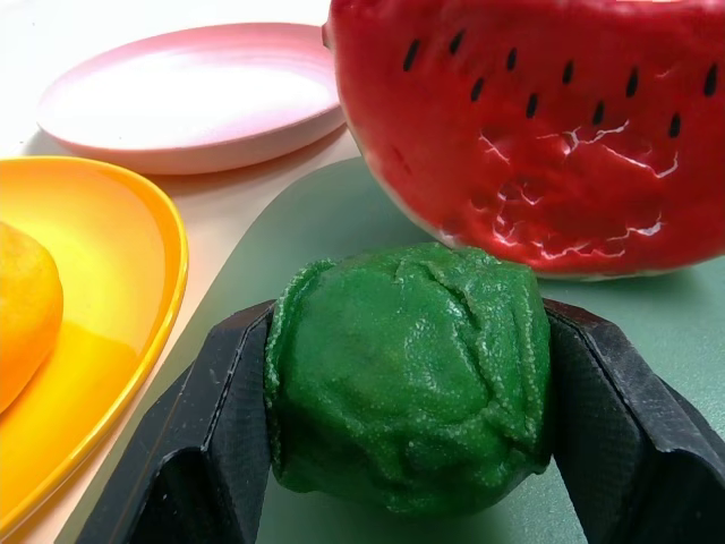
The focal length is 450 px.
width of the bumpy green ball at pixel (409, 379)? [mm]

50 millimetres.

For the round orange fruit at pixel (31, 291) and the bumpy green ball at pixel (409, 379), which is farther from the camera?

The round orange fruit.

